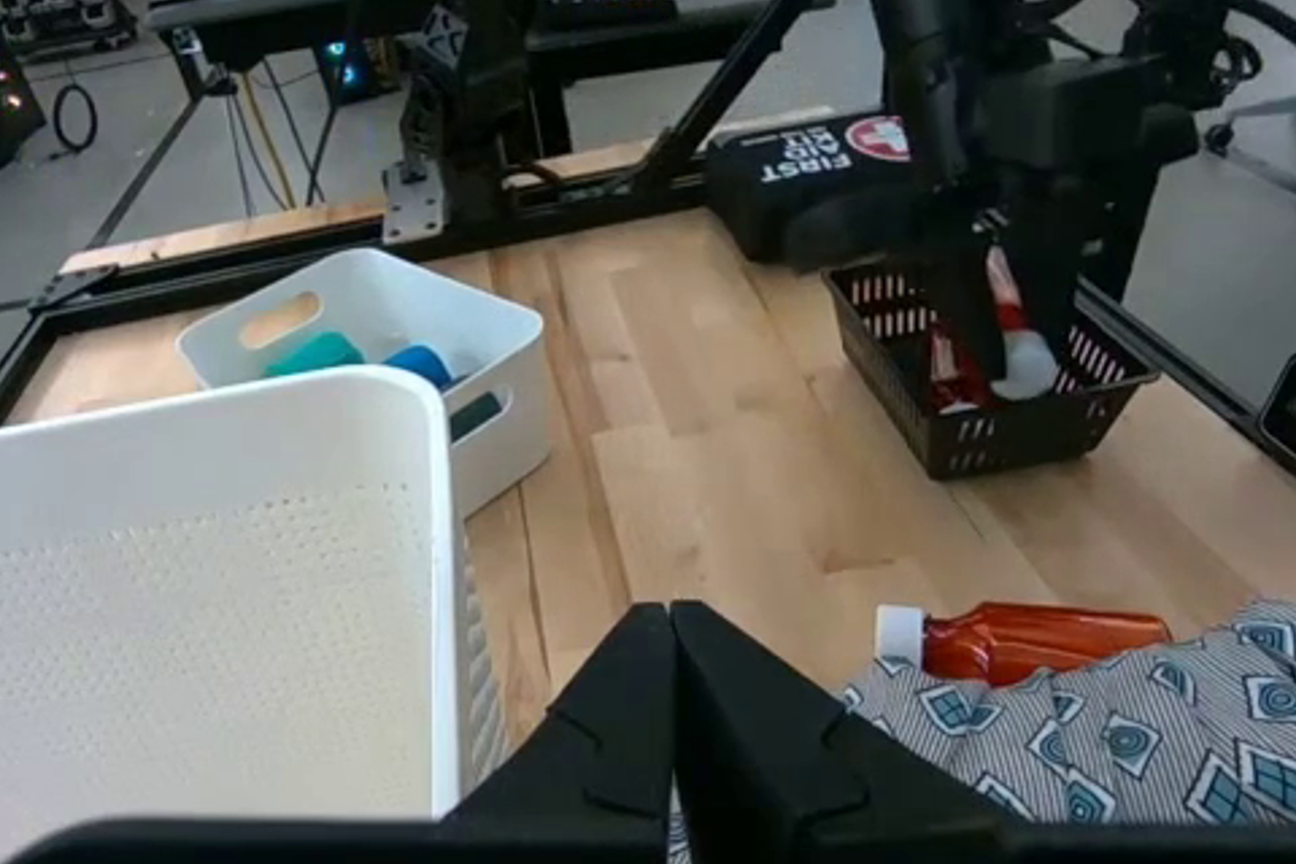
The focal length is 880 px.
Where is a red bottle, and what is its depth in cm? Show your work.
Position in the image: (1000, 643)
Edges: (878, 643), (1154, 643)
Span in pixels = 1154 - 878 = 276 px
Physical span: about 10.1 cm
Depth = focal length * physical span / span in pixels = 880 * 10.1 / 276 = 32.2 cm
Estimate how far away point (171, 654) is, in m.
0.207
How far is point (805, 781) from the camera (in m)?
0.063
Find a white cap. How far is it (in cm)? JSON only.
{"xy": [897, 619], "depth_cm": 34.6}
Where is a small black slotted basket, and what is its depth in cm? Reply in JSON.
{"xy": [1048, 430], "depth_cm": 42.9}
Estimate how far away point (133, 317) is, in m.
0.741
